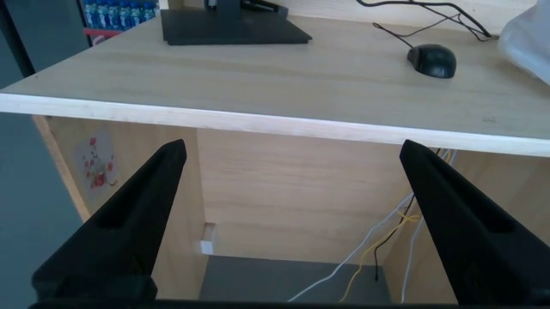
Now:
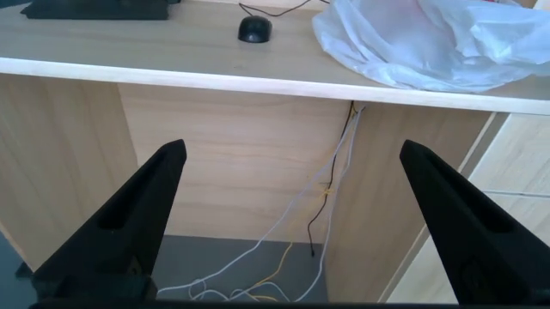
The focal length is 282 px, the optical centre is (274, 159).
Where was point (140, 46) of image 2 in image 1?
[333, 84]
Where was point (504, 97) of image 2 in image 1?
out of view
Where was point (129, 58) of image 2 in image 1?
[350, 106]
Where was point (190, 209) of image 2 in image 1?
[249, 231]
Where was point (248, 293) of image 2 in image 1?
out of view
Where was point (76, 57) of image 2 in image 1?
[287, 105]
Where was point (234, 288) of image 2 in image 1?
out of view
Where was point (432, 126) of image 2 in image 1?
out of view
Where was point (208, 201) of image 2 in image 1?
[270, 223]
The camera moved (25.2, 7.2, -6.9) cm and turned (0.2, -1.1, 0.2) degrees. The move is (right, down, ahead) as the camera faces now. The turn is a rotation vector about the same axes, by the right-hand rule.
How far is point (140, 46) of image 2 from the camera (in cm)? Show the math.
In image 1: (333, 84)
Lens distortion: small
With the camera's turn undone = (333, 84) rotated by (-0.2, 1.1, -0.2) degrees = (338, 85)
Parallax in x = 338 - 140 = 198 px
Pixels from centre = 338 - 274 = 64 px
Depth = (focal length * move right - pixels from centre * move ahead) / parallax = (282 * 25.2 - 64 * (-6.9)) / 198 = (7106.4 - (-441.6)) / 198 = 7548 / 198 = 38.1 cm
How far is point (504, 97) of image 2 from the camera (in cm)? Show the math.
In image 1: out of view, so can't triangulate
Depth by eye: about 32.2 cm
